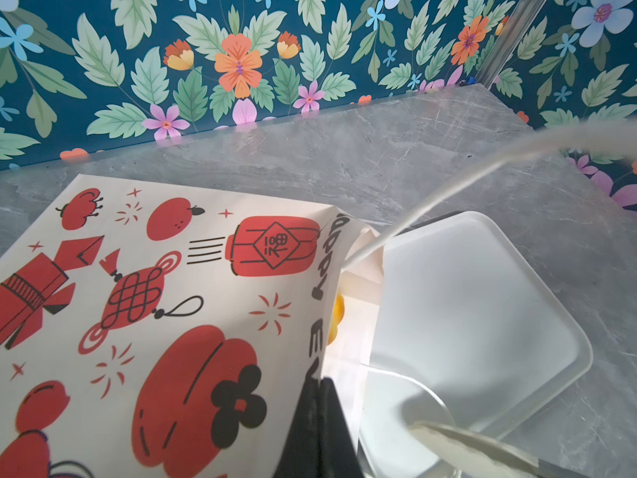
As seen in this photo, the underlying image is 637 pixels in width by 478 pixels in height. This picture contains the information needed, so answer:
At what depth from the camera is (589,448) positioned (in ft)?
0.88

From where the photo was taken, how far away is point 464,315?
320 millimetres

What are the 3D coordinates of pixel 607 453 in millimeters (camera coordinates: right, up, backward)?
(299, -206, -269)

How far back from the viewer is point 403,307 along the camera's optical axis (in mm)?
315

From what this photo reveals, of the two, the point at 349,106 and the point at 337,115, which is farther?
the point at 349,106

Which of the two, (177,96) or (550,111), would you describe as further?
(550,111)

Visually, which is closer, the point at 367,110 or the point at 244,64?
the point at 244,64

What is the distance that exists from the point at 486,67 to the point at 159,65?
69.4cm

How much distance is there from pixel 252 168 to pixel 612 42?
2.162 feet

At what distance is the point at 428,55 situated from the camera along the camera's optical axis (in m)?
0.55

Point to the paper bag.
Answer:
(161, 290)

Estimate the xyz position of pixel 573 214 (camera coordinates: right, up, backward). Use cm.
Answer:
(43.0, 3.9, -44.5)

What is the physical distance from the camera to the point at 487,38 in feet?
1.92

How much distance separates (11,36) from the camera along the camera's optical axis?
28.3cm

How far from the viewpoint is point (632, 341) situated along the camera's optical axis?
33.8 cm

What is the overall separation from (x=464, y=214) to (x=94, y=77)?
0.52 metres

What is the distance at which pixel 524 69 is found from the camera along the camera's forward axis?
0.60 metres

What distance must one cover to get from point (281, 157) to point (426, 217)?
239 mm
